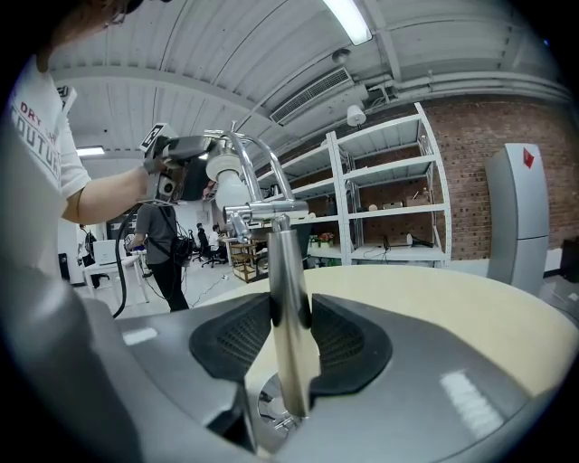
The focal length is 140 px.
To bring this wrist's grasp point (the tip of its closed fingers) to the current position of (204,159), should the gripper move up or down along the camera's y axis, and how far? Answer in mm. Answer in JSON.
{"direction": "up", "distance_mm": 174}

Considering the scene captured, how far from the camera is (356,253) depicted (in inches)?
52.31

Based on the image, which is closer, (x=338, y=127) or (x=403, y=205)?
(x=403, y=205)

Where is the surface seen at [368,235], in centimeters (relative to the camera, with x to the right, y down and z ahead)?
(105.3, 10.1, 175.3)

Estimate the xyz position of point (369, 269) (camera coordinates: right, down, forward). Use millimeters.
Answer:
(348, 189, 557)

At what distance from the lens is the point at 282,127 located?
186.2 centimetres

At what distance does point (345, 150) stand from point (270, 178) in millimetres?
1294

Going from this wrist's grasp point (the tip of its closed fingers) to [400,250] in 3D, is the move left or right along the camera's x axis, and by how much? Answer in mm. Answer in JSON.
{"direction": "right", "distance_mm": 1063}

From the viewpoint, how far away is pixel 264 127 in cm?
219.2

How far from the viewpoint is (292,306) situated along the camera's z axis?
0.310 feet

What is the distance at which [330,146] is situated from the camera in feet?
4.426

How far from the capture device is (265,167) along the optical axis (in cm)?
314.1

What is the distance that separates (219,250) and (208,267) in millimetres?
562

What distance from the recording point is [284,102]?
159.5 centimetres

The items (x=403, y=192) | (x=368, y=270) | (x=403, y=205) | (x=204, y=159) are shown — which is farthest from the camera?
(x=403, y=192)

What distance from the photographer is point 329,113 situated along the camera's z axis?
5.213 feet

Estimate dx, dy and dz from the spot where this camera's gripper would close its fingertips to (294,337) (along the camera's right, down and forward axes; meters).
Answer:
(0.008, 0.036, -0.013)

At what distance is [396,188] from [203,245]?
176.82 inches

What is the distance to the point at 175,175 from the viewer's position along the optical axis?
0.191 m

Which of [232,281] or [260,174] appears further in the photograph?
[260,174]

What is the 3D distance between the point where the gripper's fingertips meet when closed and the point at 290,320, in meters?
0.023

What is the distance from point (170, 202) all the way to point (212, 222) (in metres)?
5.851

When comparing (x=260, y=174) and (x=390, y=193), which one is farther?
(x=260, y=174)

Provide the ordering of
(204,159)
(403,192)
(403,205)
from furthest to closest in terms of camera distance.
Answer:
(403,192) > (403,205) > (204,159)

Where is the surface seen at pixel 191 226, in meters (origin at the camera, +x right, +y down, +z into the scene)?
(-3.940, -0.069, 4.565)

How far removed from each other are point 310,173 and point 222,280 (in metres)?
2.645

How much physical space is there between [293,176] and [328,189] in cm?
82.2
